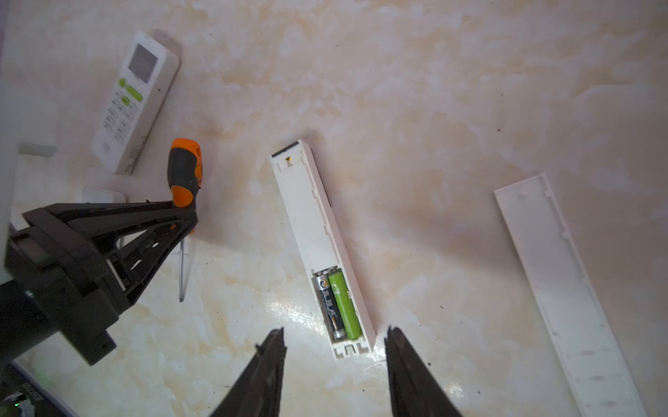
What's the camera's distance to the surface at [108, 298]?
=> 143 millimetres
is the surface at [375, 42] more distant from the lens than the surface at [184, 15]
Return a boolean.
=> False
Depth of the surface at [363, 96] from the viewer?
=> 184 millimetres
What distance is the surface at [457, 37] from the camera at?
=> 164 millimetres
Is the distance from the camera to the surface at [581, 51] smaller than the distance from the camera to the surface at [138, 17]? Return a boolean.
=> True
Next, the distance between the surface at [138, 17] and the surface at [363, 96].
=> 285 millimetres
